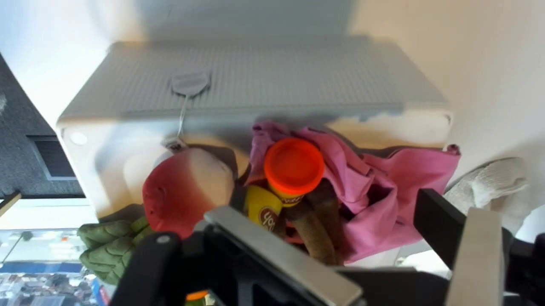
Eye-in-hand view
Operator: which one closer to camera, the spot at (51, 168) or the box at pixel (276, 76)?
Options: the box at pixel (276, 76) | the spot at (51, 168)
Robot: the box at pixel (276, 76)
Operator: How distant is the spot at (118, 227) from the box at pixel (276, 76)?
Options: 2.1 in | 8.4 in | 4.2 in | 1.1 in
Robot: 8.4 in
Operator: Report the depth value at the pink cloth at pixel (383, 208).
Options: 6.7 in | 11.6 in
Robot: 11.6 in
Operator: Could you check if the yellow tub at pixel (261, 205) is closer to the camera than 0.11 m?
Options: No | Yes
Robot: No
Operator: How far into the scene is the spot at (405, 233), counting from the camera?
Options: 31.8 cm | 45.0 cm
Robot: 31.8 cm
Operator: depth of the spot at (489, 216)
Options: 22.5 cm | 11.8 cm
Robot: 11.8 cm
